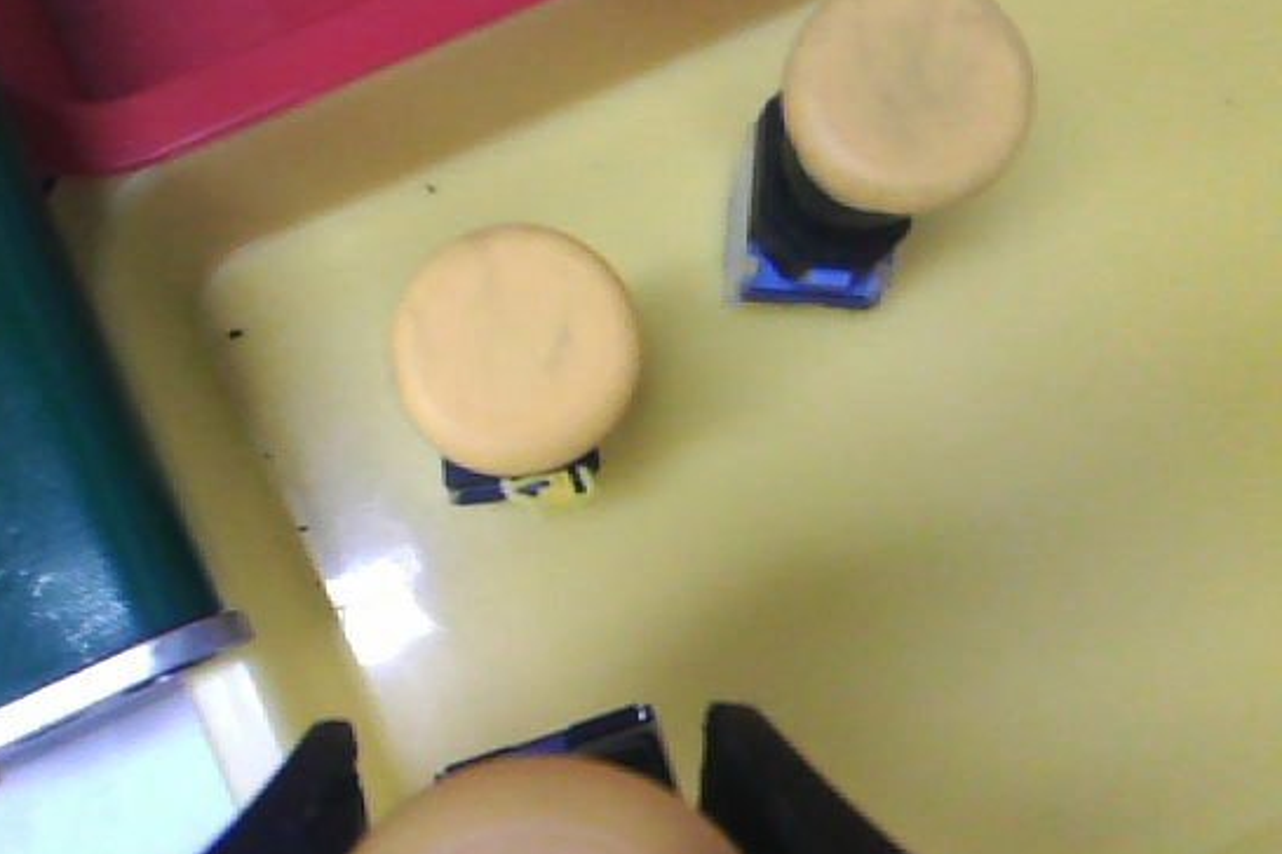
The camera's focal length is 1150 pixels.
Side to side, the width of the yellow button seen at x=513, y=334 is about 4 cm.
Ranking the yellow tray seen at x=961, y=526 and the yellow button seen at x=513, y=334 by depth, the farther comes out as the yellow tray.
